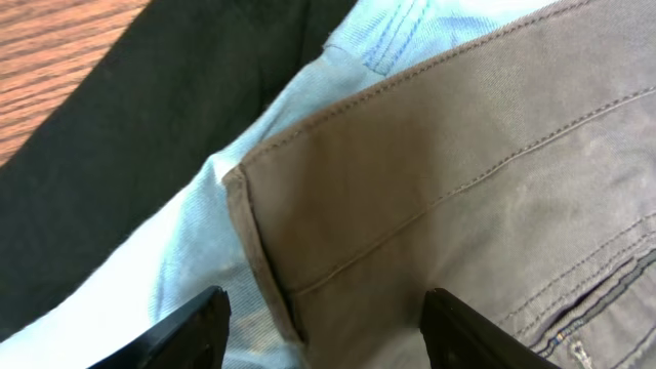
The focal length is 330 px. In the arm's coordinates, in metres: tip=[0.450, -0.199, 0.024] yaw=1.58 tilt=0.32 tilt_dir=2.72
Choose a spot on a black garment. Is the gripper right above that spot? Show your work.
Black garment: pixel (206, 56)
Where the gripper would land: (324, 305)
Offset right in the picture: about -0.035 m
Offset up in the picture: about 0.072 m
Picture right, in the arm's axes = (cos(yaw), sin(yaw)) = (cos(1.58), sin(1.58)) = (-0.009, 1.000)
Picture up, in the arm's axes = (-sin(yaw), cos(yaw)) = (-1.000, -0.009)
Move = offset right * picture right + offset up * picture up = -0.035 * (-0.009, 1.000) + 0.072 * (-1.000, -0.009) = (-0.072, -0.036) m
Goal = tip + move = (0.450, -0.199) + (-0.072, -0.036) = (0.378, -0.235) m
Length of the move = sqrt((-0.072)^2 + (-0.036)^2) = 0.080 m
Lined up (within 0.02 m)? 0.080 >= 0.02, so no
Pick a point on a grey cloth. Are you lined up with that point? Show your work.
Grey cloth: pixel (463, 183)
Where the gripper would land: (324, 305)
Offset right in the picture: about 0.040 m
Offset up in the picture: about 0.035 m
Picture right, in the arm's axes = (cos(yaw), sin(yaw)) = (cos(1.58), sin(1.58)) = (-0.009, 1.000)
Picture up, in the arm's axes = (-sin(yaw), cos(yaw)) = (-1.000, -0.009)
Move = offset right * picture right + offset up * picture up = 0.040 * (-0.009, 1.000) + 0.035 * (-1.000, -0.009) = (-0.035, 0.040) m
Goal = tip + move = (0.450, -0.199) + (-0.035, 0.040) = (0.415, -0.159) m
Length of the move = sqrt((-0.035)^2 + 0.040^2) = 0.053 m
Lined up (within 0.02 m)? 0.053 >= 0.02, so no
